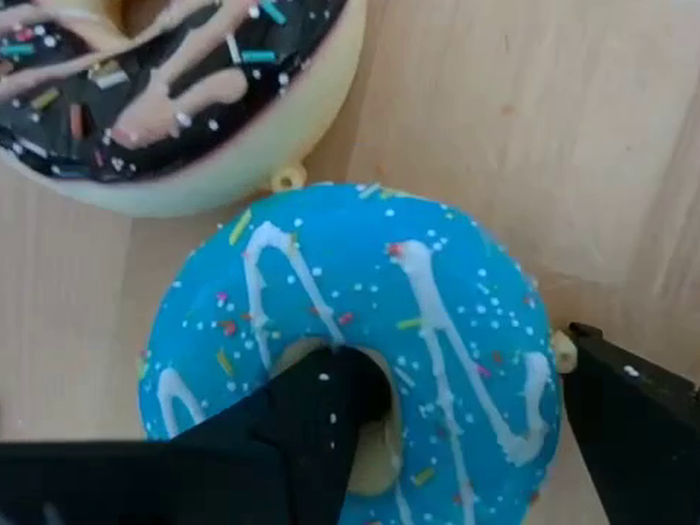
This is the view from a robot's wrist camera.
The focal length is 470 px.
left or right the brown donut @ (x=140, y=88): left
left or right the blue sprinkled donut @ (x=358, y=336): left
